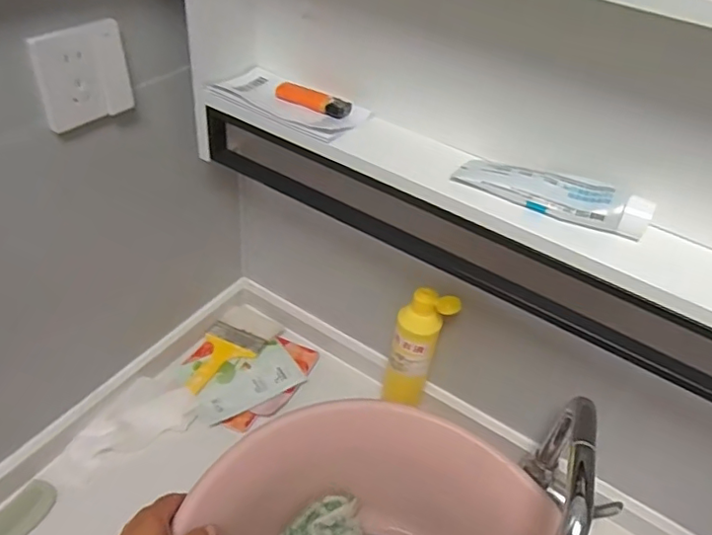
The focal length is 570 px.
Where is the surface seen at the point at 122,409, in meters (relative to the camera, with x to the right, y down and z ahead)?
(-0.309, 0.187, 0.753)

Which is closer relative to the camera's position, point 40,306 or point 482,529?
point 482,529

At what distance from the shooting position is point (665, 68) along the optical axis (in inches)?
22.38

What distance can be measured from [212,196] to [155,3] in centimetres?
31.2

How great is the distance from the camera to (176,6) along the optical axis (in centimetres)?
55.8

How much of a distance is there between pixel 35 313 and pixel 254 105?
0.48 m

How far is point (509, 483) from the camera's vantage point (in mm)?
679

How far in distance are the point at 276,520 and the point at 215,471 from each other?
0.439 feet

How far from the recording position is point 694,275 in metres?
0.47

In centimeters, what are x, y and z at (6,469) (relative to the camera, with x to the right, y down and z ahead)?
(-40.0, 23.1, 65.2)

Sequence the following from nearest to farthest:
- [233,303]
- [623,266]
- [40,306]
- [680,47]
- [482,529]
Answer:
[623,266], [680,47], [482,529], [40,306], [233,303]

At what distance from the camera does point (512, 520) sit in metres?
0.67

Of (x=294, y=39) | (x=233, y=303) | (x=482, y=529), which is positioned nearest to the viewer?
(x=294, y=39)

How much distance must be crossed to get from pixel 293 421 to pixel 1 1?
1.540ft

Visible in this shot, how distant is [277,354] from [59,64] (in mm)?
486

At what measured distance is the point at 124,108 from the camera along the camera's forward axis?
576mm

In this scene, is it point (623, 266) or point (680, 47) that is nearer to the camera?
point (623, 266)

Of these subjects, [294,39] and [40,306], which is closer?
[294,39]

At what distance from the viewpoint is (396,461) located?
2.264 feet

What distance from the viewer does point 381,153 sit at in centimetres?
53.9

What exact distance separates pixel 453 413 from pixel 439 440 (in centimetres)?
15.7

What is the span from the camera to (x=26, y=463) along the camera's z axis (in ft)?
2.20

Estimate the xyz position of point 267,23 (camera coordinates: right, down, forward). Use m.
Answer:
(-0.095, -0.264, 0.615)
